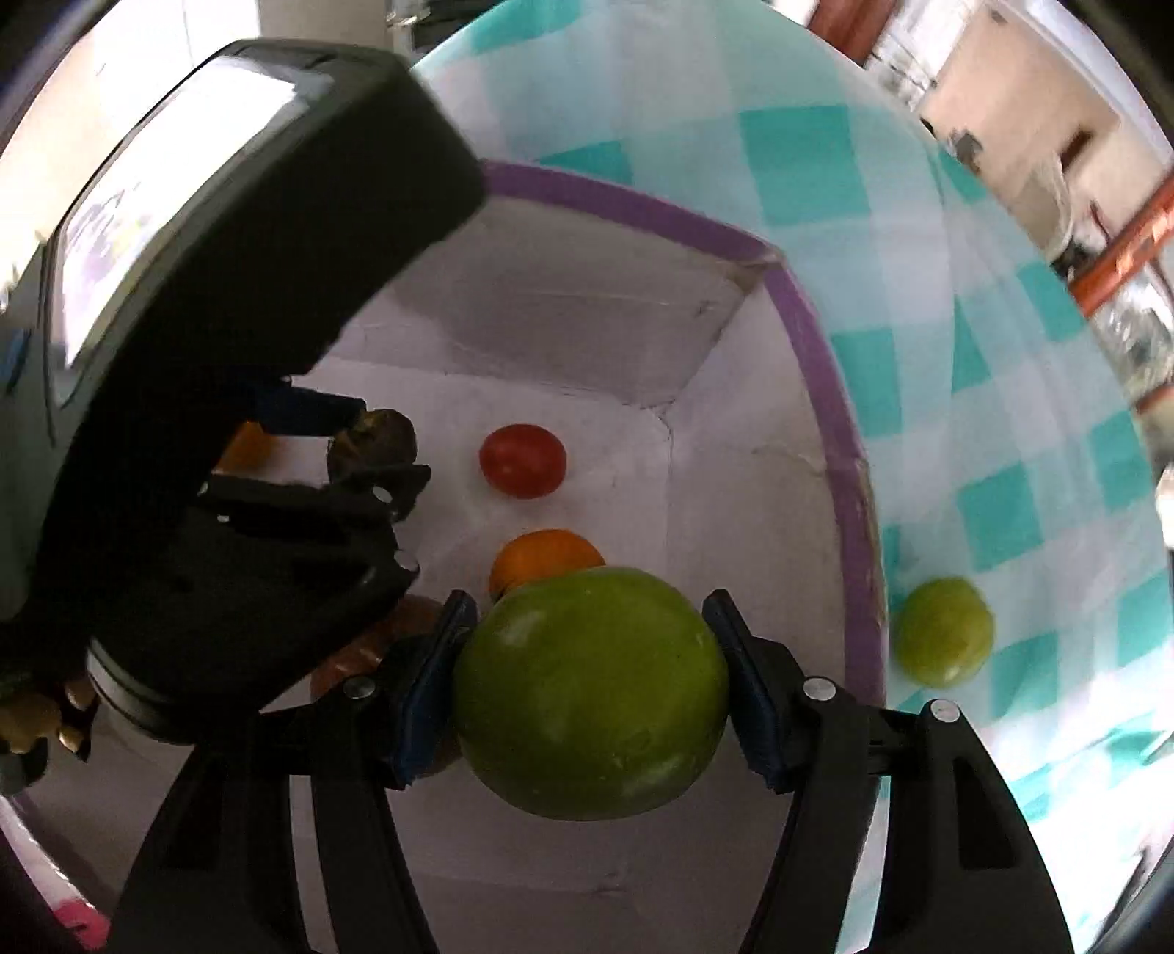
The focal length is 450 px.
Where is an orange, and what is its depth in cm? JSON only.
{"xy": [540, 555], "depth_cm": 16.0}
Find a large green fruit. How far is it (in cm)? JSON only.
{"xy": [593, 684], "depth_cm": 7.6}
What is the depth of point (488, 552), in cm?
18.9
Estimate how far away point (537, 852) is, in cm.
14.4
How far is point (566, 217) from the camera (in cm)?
13.6
